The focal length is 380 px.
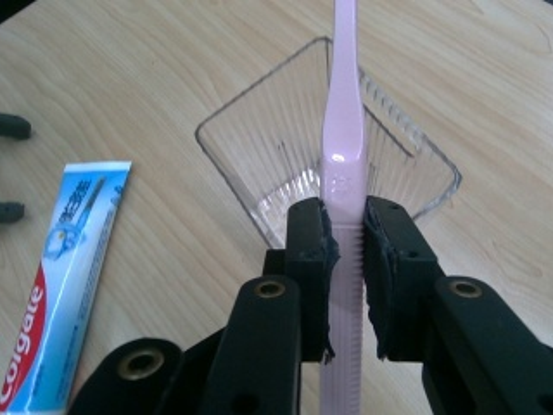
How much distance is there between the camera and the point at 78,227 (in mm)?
295

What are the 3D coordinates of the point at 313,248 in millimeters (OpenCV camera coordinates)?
(8, 8, 77)

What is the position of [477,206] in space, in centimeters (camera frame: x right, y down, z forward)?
(14.9, -0.1, 26.4)

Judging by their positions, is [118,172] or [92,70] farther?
[92,70]

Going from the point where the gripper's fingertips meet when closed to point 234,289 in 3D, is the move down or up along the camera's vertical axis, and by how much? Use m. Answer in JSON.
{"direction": "down", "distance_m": 0.052}

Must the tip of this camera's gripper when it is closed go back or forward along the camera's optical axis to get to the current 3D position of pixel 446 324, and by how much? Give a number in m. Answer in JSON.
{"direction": "back", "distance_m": 0.048}

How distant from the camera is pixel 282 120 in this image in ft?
0.78

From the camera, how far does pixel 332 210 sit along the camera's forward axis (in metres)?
0.09

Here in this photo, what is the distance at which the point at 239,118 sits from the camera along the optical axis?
215 mm

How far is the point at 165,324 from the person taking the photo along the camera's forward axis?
27.8cm

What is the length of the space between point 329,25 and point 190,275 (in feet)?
0.86

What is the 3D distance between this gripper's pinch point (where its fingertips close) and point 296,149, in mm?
166

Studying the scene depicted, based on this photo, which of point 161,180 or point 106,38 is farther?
point 106,38

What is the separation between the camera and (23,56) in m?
0.41

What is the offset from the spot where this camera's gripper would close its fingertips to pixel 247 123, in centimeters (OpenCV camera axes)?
(-3.5, -5.8, 11.1)

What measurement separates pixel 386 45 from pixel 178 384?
34.5 cm

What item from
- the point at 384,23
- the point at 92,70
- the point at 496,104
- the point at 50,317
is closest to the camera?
the point at 50,317

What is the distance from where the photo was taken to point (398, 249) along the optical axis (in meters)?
0.08

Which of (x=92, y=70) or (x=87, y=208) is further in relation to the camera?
(x=92, y=70)

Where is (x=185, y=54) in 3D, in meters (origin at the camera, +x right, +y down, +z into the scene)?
(-0.087, -0.149, 0.374)

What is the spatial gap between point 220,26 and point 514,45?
0.900 feet

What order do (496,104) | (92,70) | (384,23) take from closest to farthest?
(496,104) → (384,23) → (92,70)

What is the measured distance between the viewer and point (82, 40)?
0.41 m

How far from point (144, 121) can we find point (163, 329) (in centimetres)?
18.6

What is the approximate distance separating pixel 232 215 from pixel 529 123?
0.809ft

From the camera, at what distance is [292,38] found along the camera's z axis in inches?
14.02

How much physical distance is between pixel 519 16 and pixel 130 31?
37.7cm
